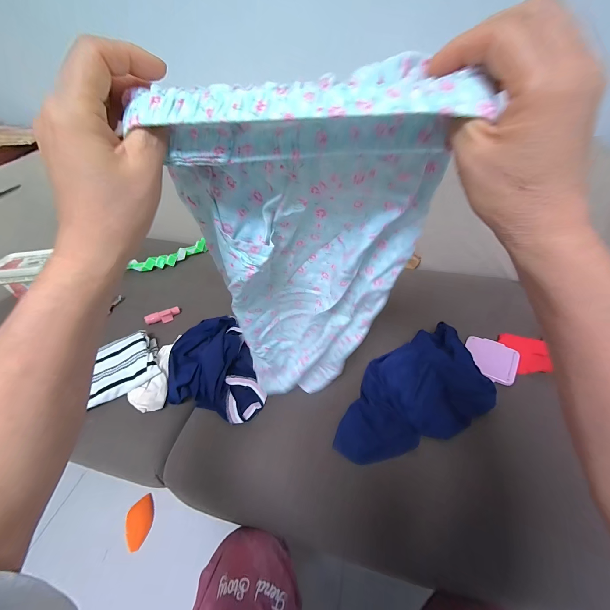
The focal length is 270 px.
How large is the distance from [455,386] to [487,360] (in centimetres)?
13.3

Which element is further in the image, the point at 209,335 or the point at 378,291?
the point at 209,335

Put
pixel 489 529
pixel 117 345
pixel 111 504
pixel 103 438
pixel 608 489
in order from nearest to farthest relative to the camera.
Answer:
1. pixel 608 489
2. pixel 489 529
3. pixel 103 438
4. pixel 117 345
5. pixel 111 504

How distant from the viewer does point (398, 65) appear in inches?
6.50

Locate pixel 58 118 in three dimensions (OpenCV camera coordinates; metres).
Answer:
(-0.132, -0.100, 0.147)

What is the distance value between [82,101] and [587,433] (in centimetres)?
34.0

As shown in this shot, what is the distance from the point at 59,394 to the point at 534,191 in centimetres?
30.8

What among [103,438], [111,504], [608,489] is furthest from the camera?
[111,504]

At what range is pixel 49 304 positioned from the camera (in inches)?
6.45

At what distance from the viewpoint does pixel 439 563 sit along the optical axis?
43.2 cm

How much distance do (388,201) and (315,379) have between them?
404 millimetres

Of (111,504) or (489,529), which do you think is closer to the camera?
(489,529)

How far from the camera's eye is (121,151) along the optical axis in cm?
16.5

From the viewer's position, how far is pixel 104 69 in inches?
6.08

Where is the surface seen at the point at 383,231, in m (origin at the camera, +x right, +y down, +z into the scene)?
(0.087, -0.081, 0.305)

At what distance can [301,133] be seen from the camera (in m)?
0.190

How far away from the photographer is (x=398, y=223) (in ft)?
0.956

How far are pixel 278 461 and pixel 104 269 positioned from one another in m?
0.476

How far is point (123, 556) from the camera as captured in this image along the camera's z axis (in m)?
0.717

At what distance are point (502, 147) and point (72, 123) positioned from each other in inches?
9.15

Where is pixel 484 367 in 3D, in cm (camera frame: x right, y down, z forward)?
(39.7, 13.7, 60.6)

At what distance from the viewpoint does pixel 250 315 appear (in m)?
0.394

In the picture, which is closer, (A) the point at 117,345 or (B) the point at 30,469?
(B) the point at 30,469
